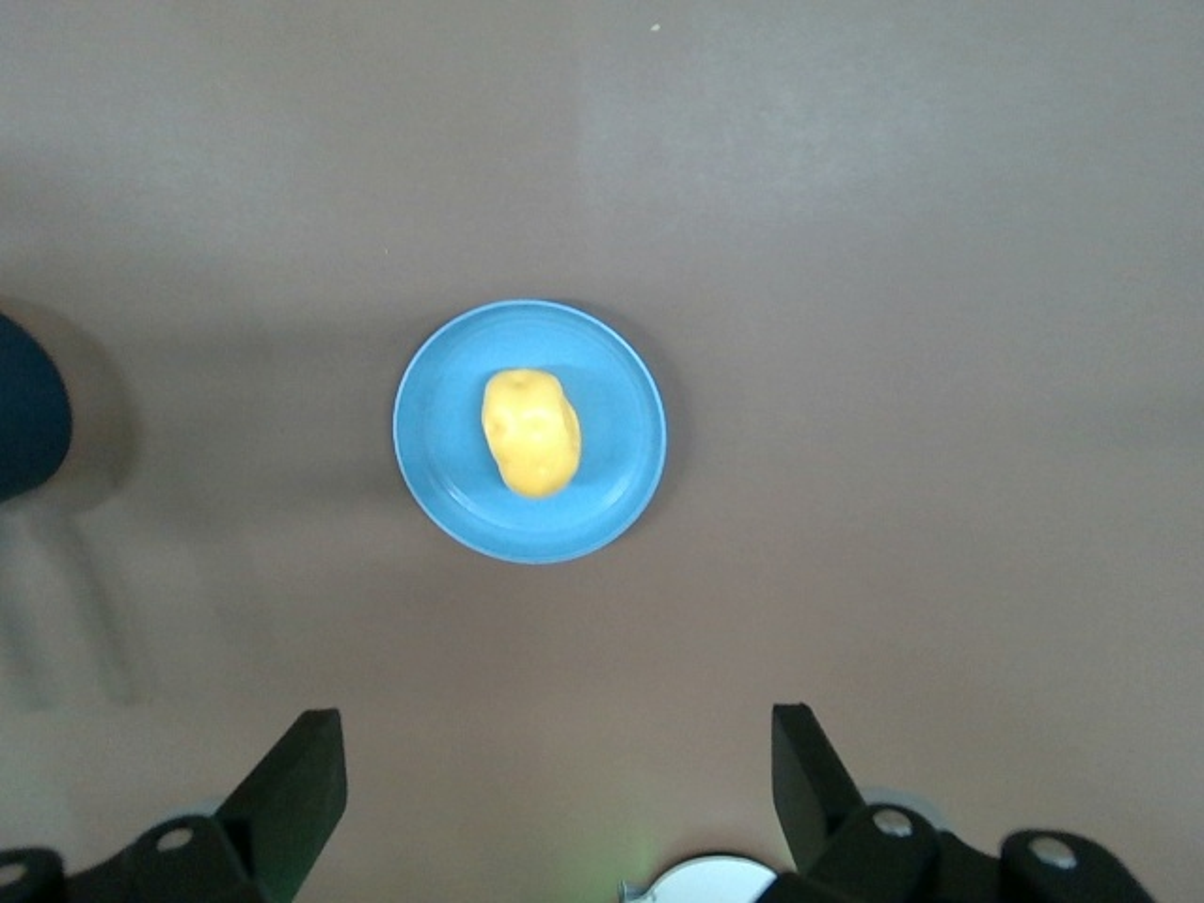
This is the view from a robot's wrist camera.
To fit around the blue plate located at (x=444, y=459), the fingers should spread 0.195 meters.
